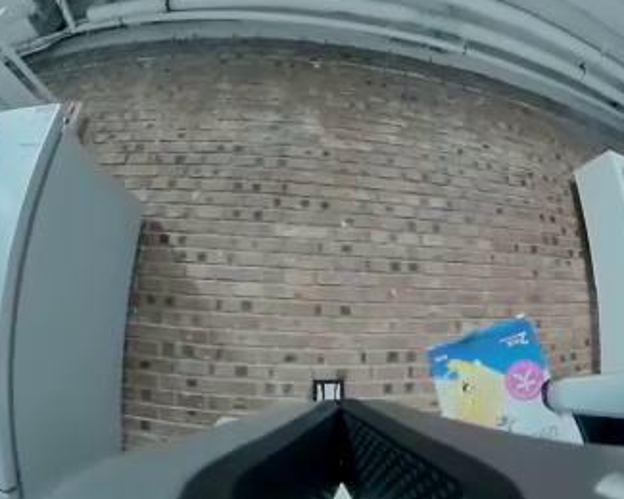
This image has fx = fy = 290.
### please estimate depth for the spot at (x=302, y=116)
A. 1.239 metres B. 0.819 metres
A.

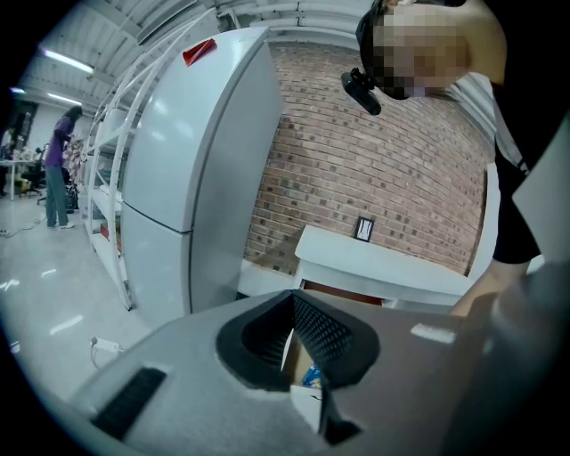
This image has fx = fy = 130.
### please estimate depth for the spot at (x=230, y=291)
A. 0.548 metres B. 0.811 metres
B.

